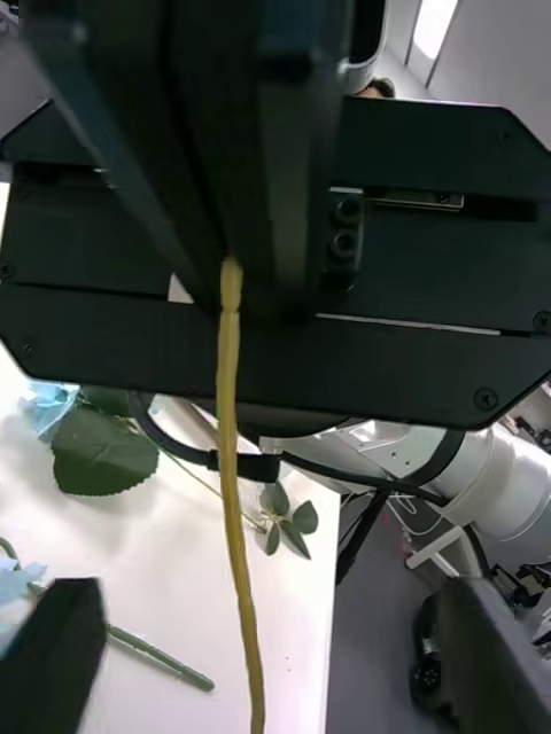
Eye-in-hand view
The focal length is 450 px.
The distance between the lens and pixel (435, 703) is 171 centimeters.
Between pixel (456, 422) and pixel (372, 615), the more distant from the lens is pixel (372, 615).
The estimated depth of pixel (168, 225) from the camera is 7 centimeters.
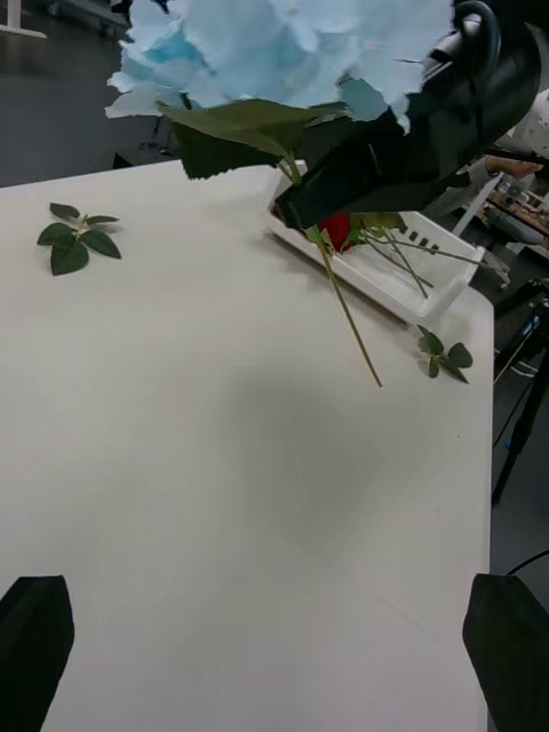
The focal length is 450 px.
The distance between the lens and pixel (36, 149) is 237 centimeters.
Between pixel (44, 606) and pixel (462, 98), the more distant from the lens is pixel (462, 98).
The estimated depth of pixel (323, 445) from the camera is 47 centimeters.
